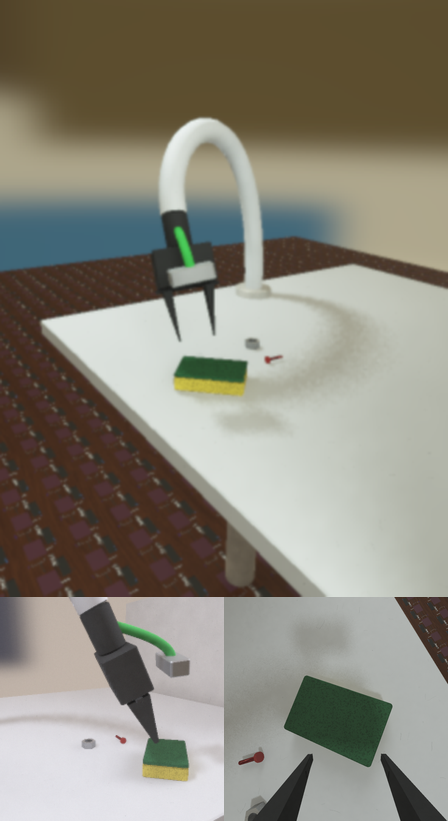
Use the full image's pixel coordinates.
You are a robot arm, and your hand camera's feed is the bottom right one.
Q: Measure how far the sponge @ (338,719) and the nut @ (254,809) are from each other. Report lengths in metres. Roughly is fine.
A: 0.16
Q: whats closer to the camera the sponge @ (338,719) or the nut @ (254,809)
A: sponge
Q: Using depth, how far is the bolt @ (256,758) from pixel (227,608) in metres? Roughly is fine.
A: 0.28
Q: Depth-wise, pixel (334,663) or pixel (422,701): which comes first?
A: pixel (422,701)
